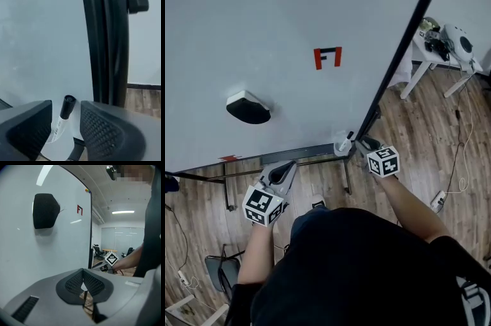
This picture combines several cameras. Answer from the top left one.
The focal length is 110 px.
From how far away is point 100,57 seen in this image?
0.12 meters

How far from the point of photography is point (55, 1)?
10.0 cm

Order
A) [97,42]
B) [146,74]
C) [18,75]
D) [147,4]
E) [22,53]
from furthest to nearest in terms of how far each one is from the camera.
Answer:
[146,74], [18,75], [22,53], [97,42], [147,4]

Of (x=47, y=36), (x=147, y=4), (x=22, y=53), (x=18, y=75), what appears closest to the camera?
(x=147, y=4)

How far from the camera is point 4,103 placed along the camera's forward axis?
37.4 centimetres

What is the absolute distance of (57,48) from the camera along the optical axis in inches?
5.39

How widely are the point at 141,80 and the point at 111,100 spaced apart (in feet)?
5.14

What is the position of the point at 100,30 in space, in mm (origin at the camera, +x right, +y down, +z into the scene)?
(20, -47, 99)

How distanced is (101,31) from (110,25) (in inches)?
0.51

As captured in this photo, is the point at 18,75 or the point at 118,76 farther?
the point at 18,75

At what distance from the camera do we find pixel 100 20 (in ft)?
0.30

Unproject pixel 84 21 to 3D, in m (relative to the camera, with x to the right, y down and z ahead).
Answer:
(0.006, -0.060, 0.103)

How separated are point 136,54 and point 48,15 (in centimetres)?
140.4

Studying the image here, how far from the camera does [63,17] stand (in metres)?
0.11

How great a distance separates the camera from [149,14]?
3.160 ft

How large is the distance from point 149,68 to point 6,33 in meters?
1.57

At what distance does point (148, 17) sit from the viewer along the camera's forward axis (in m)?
0.98

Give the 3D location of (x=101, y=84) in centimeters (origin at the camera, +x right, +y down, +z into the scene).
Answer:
(2.6, 0.5, 13.7)

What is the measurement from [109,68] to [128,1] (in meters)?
0.07

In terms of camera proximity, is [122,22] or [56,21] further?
[56,21]

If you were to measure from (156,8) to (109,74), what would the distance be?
51.81 inches

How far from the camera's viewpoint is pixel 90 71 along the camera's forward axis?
0.454 feet

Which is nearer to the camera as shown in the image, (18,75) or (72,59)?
(72,59)
